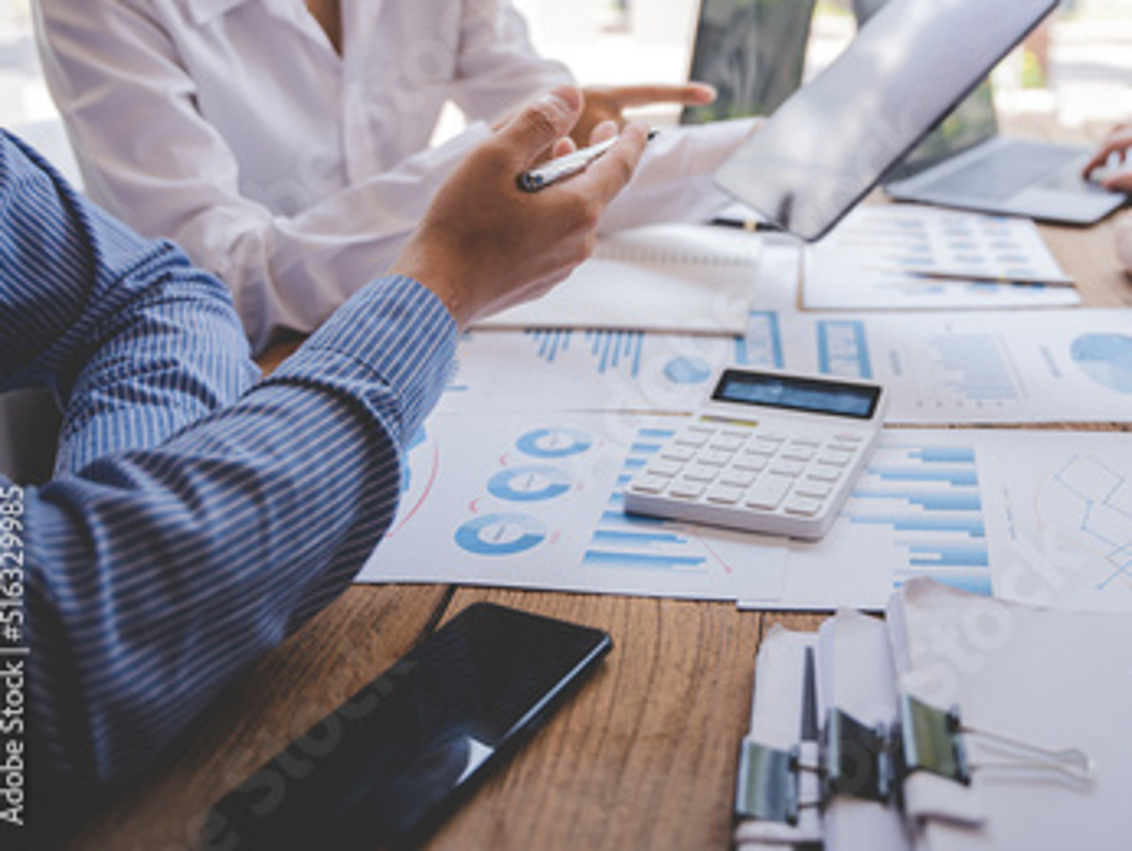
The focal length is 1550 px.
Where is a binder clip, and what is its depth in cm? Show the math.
Position in the image: (956, 767)
Endpoints: (901, 757), (1094, 777)
Size in pixels = √((1094 - 901)² + (777 - 757)²) = 194 px
Actual size ≈ 6.9 cm
Distance = focal length · actual size / size in pixels = 1550 · 6.9 / 194 = 55.1 cm
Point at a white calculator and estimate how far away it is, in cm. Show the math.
Position in the image: (763, 456)
Endpoints: (626, 499), (881, 417)
Size in pixels = √((881 - 626)² + (499 - 417)²) = 268 px
Actual size ≈ 13.2 cm
Distance = focal length · actual size / size in pixels = 1550 · 13.2 / 268 = 76.3 cm
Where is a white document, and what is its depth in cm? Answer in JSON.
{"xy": [1032, 368], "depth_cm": 90.2}
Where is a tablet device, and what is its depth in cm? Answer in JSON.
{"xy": [881, 96], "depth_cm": 101.0}
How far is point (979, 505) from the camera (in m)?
0.744
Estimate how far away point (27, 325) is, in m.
0.774
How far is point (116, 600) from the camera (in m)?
0.558
